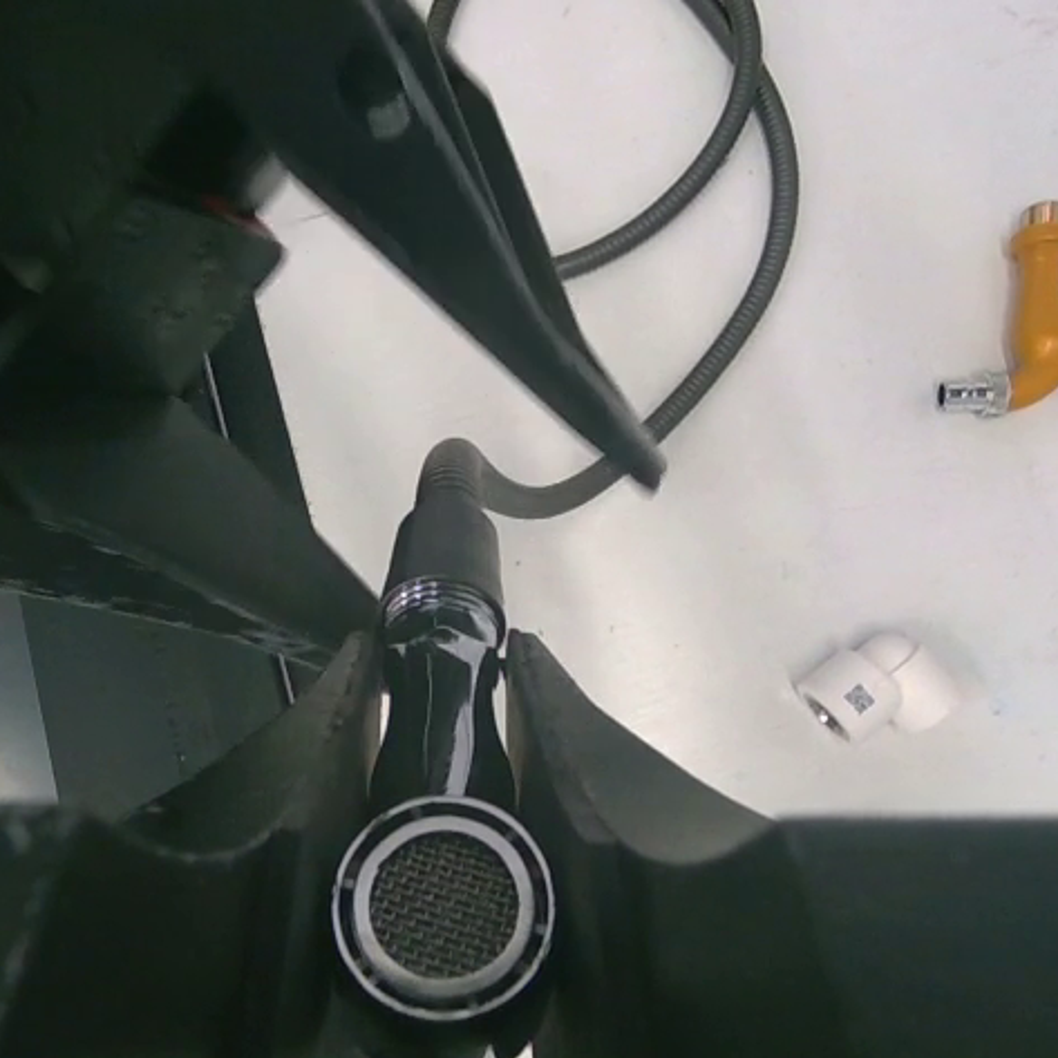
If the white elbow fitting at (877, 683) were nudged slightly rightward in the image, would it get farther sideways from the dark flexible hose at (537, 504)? Yes.
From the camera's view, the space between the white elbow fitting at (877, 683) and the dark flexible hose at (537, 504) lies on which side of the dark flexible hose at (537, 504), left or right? Right.
